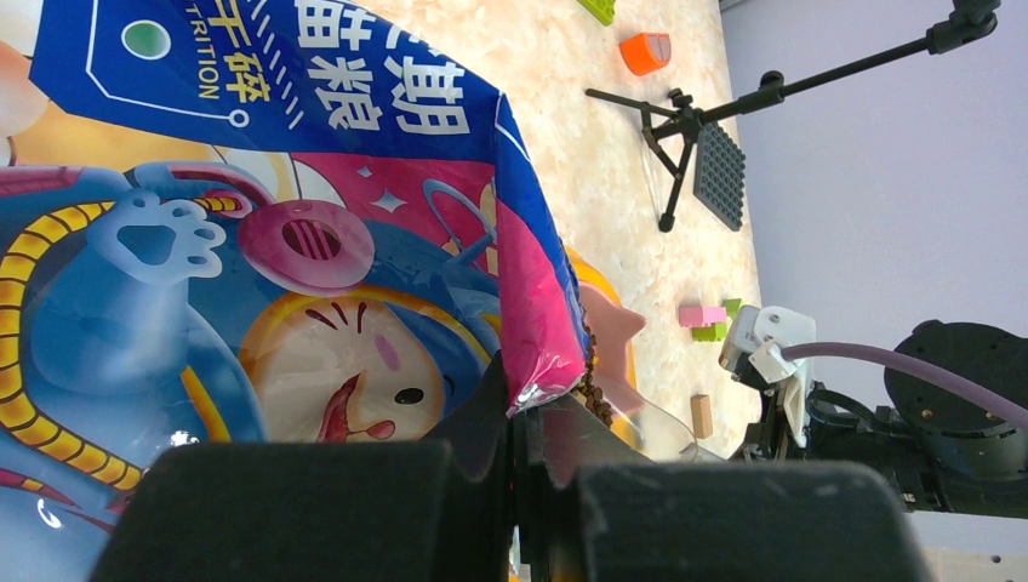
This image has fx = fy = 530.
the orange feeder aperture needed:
5.7 cm
